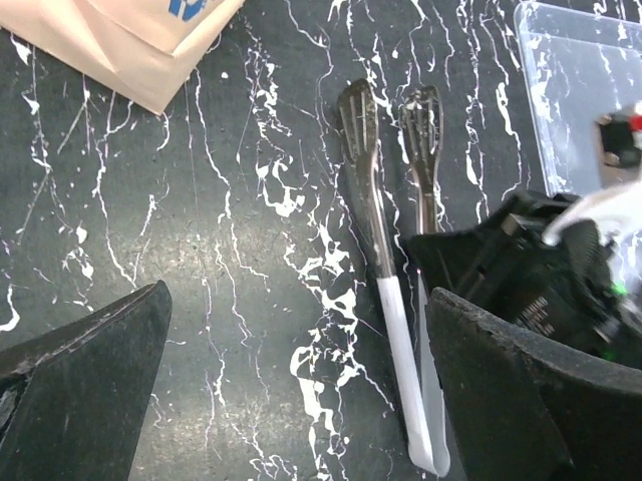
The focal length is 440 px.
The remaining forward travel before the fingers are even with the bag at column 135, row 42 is 13.7 centimeters.
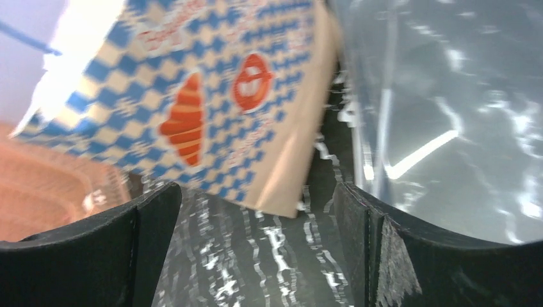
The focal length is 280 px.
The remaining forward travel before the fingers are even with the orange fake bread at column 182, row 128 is 7.0 centimeters.
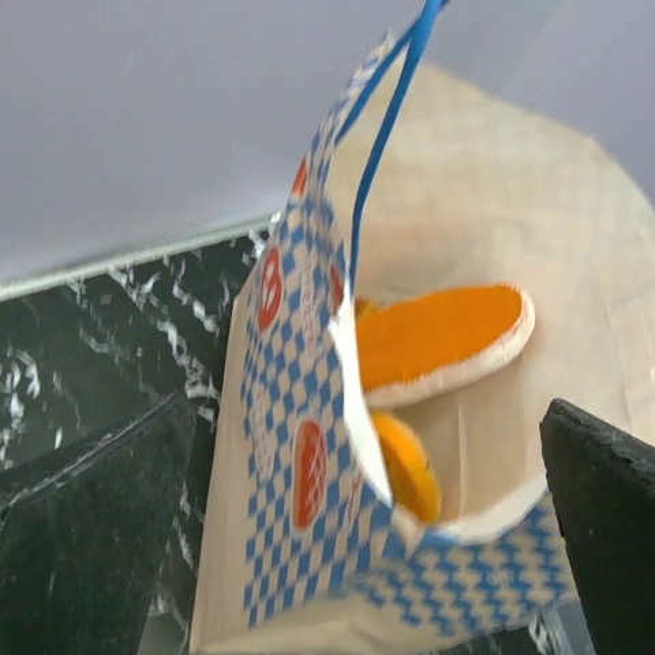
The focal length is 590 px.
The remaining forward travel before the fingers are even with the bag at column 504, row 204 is 25.0 centimeters.
